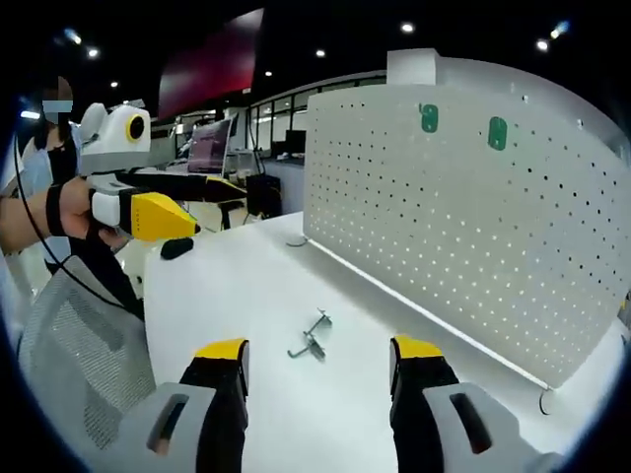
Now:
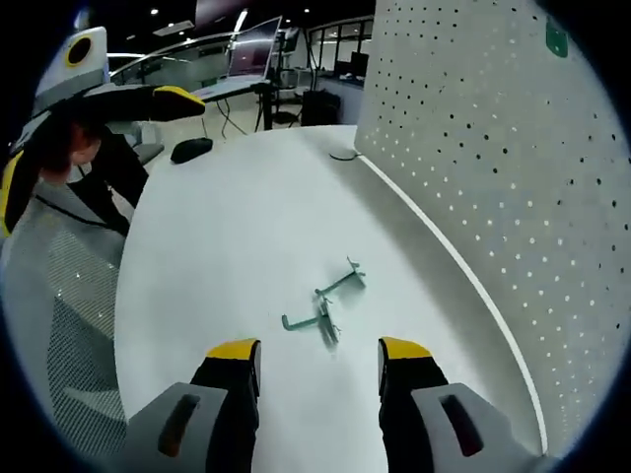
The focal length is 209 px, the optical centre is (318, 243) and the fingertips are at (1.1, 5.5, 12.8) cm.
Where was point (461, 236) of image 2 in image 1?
[396, 281]
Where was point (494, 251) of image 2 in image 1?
[423, 284]
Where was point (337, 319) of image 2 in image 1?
[321, 345]
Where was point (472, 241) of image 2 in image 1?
[409, 284]
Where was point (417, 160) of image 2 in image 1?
[350, 235]
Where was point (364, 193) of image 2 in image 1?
[318, 269]
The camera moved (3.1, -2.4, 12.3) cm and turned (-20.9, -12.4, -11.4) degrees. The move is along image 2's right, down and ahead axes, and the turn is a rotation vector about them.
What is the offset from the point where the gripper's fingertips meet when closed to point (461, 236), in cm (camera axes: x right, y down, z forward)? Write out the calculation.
Match in image 1: (396, 281)
Lens distortion: too large to triangulate
Depth by eye ~ 21.6 cm
Right of the camera ~ 17.9 cm
Down from the camera ~ -0.9 cm
From the fingertips = (right, down, depth) - fingertips = (17.9, -0.9, 21.6) - (1.1, 5.5, 12.8) = (16.8, -6.4, 8.8) cm
Would closing now pinch that exact spot? no
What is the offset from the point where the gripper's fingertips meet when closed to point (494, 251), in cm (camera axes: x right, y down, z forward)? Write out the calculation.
Match in image 1: (423, 284)
Lens distortion: too large to triangulate
Depth by eye ~ 17.3 cm
Right of the camera ~ 19.8 cm
Down from the camera ~ 0.9 cm
From the fingertips = (right, down, depth) - fingertips = (19.8, 0.9, 17.3) - (1.1, 5.5, 12.8) = (18.7, -4.6, 4.5) cm
Would closing now pinch that exact spot? no
